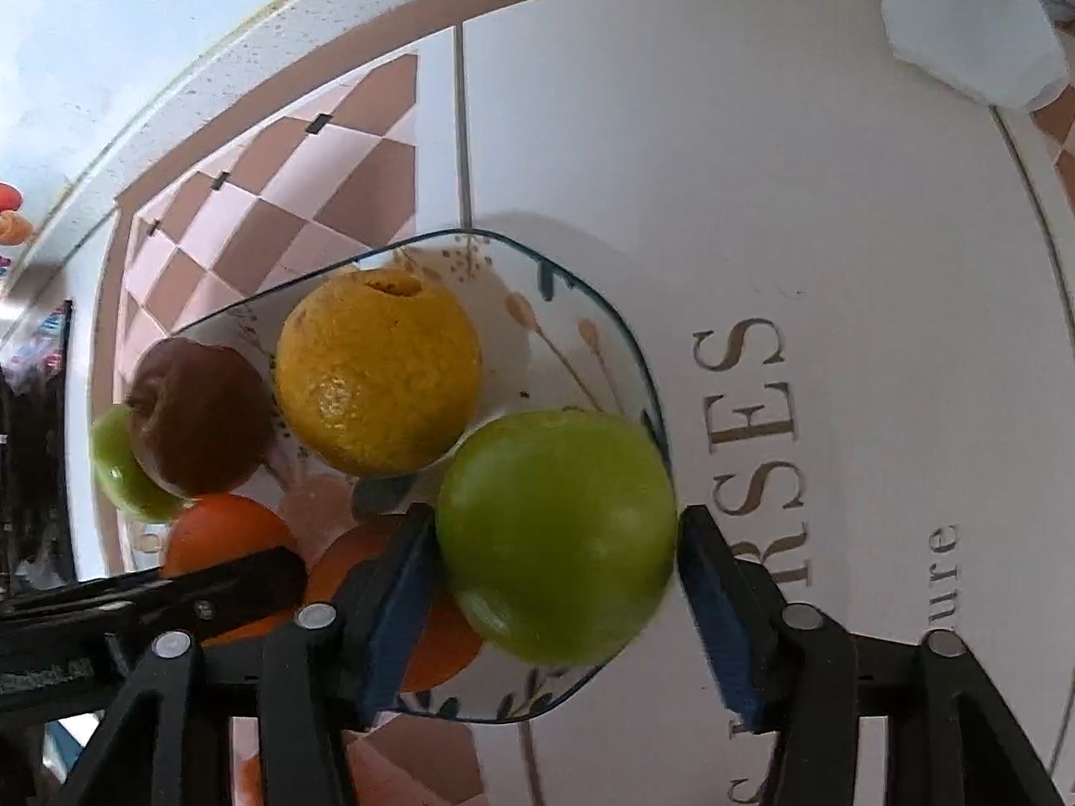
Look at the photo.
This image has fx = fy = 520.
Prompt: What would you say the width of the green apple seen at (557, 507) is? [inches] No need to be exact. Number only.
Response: 2

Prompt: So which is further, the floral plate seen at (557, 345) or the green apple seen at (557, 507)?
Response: floral plate

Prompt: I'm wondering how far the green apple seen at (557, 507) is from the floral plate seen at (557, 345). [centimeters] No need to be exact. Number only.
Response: 7

